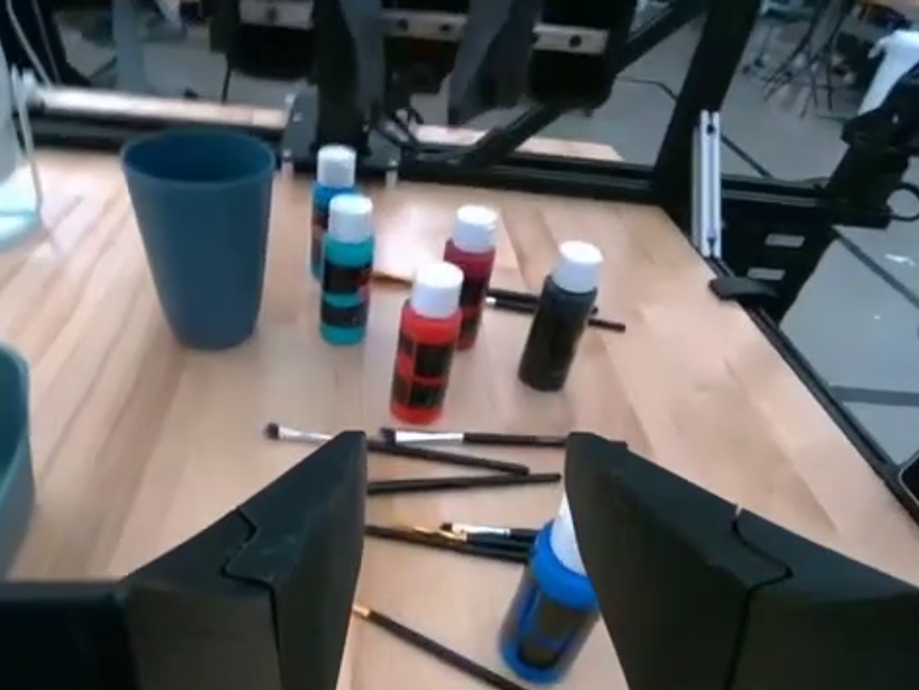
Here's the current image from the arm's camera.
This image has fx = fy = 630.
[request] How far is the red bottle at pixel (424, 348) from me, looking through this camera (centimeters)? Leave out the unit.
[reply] 34.5
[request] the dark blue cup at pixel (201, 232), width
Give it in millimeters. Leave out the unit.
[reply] 70
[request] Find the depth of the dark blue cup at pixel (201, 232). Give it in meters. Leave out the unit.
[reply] 0.346
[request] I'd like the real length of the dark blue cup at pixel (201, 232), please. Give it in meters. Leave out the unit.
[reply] 0.135
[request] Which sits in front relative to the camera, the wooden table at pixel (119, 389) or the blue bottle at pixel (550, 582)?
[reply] blue bottle
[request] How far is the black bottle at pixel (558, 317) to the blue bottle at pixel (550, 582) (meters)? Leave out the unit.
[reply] 0.195
